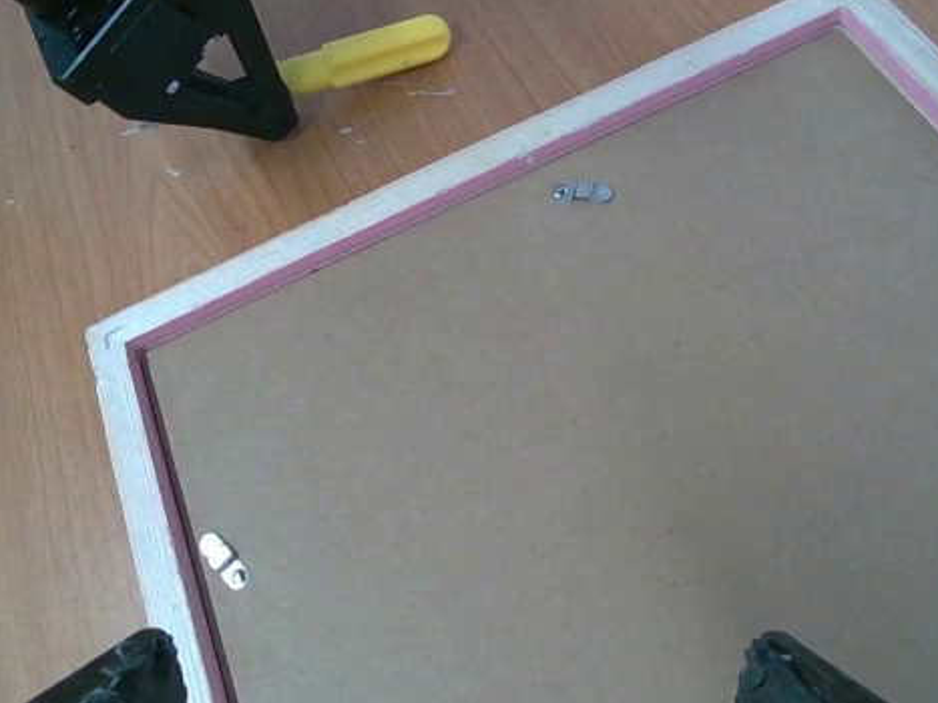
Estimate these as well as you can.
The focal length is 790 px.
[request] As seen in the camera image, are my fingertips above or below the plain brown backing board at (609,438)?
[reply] Below.
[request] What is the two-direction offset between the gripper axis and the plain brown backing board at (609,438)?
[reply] Right by 5.0cm, down by 6.2cm.
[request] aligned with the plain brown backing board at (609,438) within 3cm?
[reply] No.
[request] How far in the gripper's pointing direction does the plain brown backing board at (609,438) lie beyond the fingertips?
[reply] 15.7cm.
